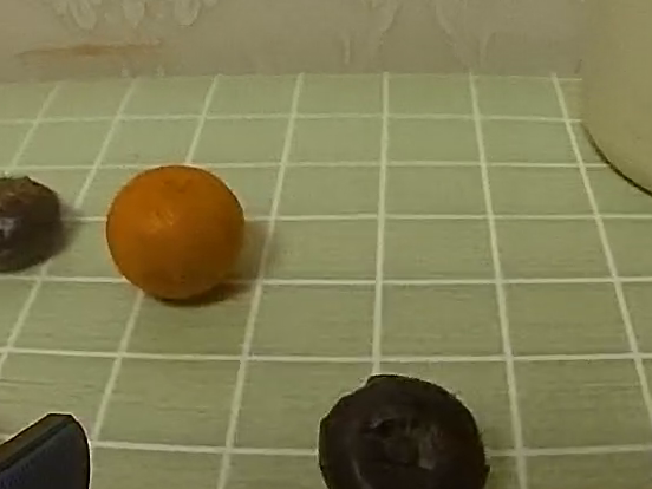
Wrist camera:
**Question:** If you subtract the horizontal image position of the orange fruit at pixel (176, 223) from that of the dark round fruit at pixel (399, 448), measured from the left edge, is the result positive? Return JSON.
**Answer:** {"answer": "yes"}

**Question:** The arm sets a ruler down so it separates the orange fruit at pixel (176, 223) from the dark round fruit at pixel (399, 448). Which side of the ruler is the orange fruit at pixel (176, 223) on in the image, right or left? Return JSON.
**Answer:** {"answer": "left"}

